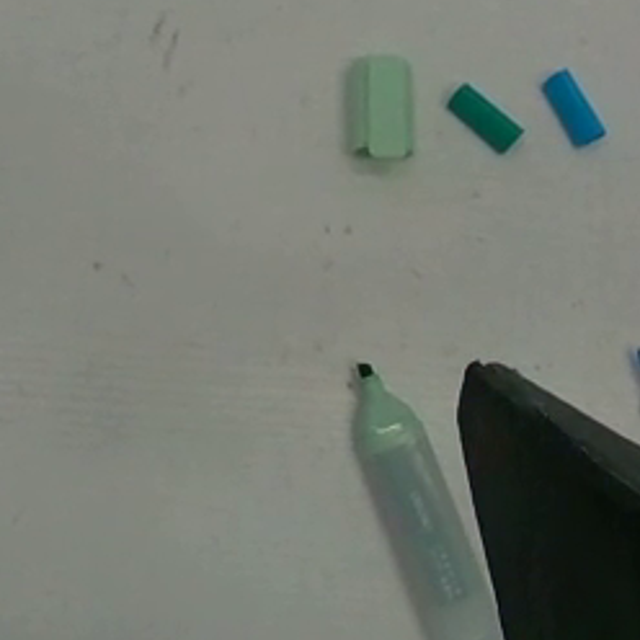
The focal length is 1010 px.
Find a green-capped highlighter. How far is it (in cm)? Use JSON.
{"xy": [442, 569], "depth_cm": 33.6}
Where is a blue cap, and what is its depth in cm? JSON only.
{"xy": [563, 91], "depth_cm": 39.9}
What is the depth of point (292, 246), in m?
0.379
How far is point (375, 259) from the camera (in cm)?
38.0
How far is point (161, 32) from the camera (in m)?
0.402
